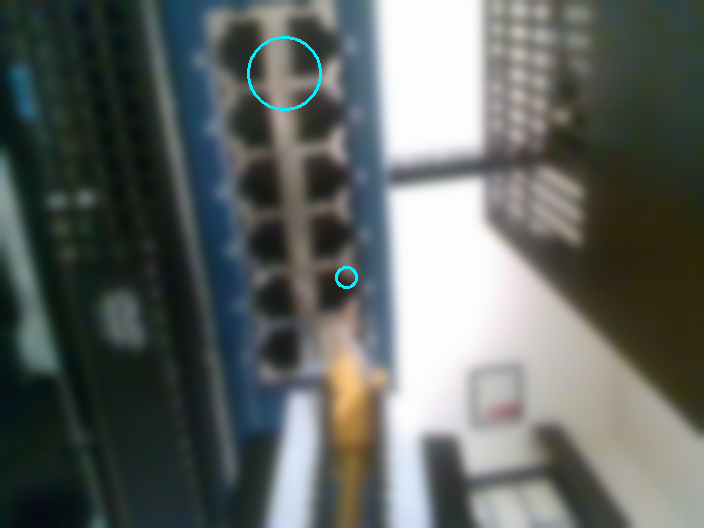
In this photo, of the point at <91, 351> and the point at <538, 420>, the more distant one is the point at <538, 420>.
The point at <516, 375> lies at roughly 4.70 metres from the camera.
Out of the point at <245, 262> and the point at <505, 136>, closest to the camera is the point at <245, 262>.
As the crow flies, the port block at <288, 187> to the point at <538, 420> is 5.03 metres.
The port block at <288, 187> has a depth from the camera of 0.15 metres.
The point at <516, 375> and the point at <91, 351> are 4.76 metres apart.
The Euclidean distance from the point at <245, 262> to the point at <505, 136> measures 0.45 metres.
